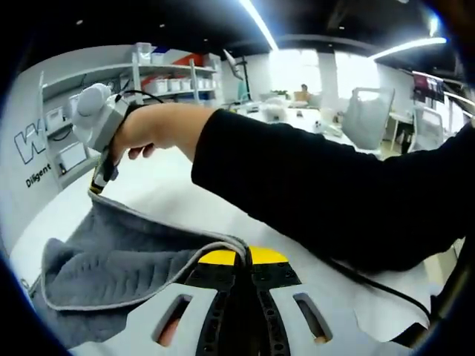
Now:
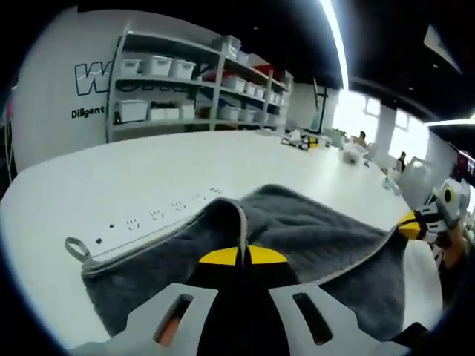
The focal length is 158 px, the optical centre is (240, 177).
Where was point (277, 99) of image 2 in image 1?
[207, 83]
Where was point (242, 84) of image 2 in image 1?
[165, 84]
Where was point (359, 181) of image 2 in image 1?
hidden
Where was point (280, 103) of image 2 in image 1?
[212, 86]
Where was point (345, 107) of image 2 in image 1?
[280, 66]
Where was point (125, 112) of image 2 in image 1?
[66, 160]
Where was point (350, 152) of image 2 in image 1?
[268, 109]
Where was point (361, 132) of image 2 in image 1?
[302, 85]
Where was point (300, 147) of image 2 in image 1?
hidden
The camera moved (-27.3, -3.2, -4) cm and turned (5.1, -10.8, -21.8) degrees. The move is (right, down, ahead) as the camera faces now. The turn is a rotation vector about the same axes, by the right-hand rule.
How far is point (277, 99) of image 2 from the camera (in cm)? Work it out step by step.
In image 1: (207, 83)
Lens distortion: too large to triangulate
Depth ≈ 355.7 cm
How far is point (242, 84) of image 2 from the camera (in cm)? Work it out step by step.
In image 1: (165, 84)
Lens distortion: too large to triangulate
Depth ≈ 253.2 cm
